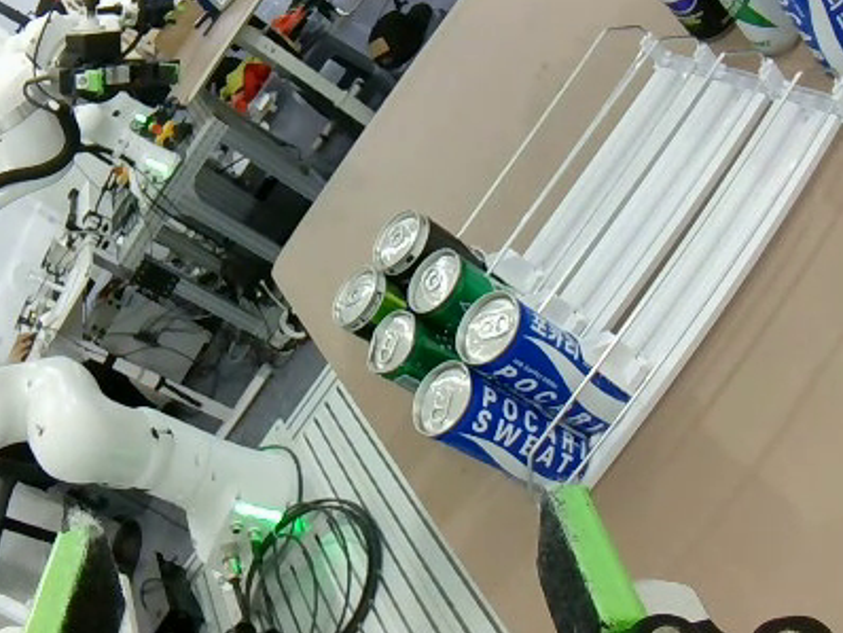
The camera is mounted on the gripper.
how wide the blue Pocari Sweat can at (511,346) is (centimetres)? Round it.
5 centimetres

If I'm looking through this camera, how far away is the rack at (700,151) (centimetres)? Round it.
59 centimetres

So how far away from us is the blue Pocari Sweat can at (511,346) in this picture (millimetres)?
468 millimetres

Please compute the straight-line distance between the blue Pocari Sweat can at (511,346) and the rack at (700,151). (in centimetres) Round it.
27 centimetres

